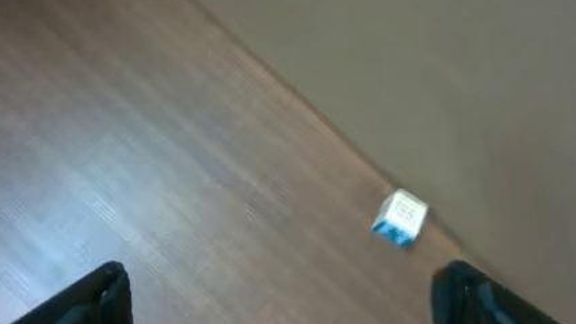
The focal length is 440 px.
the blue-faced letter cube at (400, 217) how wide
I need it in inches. 1.5 inches
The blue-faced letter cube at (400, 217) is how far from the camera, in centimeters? 36.7 centimeters
